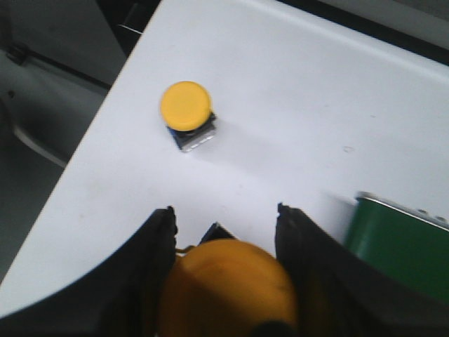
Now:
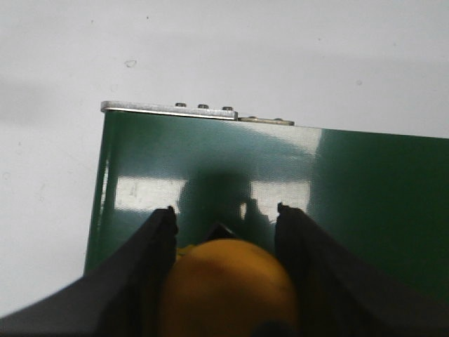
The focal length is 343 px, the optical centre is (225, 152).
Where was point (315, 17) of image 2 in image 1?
out of view
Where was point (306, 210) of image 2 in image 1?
out of view
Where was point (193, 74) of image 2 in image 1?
[399, 175]
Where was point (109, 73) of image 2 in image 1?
[329, 151]
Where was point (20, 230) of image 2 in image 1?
hidden
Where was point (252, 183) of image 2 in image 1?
out of view
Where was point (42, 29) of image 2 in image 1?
[284, 99]
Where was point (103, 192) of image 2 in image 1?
hidden
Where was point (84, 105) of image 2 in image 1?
[302, 171]
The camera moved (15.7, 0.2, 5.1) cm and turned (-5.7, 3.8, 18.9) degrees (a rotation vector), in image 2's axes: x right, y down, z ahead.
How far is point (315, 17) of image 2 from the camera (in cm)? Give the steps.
In image 1: out of view, so can't triangulate
Depth by eye ≈ 28.0 cm
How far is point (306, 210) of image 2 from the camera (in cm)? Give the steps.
In image 1: out of view, so can't triangulate
Depth by eye ≈ 19.4 cm
